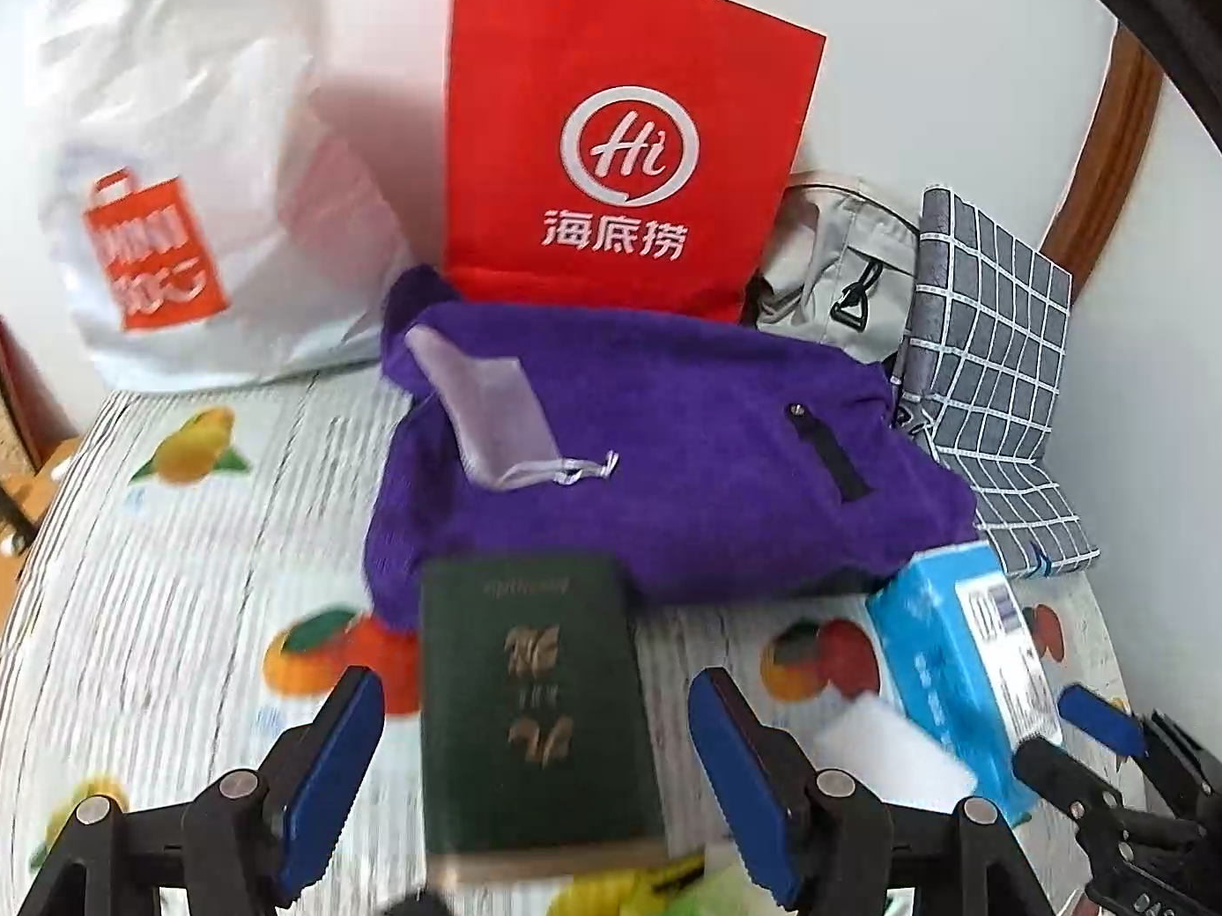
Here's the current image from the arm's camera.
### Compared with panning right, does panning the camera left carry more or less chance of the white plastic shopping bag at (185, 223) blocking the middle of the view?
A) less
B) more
B

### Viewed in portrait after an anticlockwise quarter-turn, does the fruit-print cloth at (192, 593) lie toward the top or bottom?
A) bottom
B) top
A

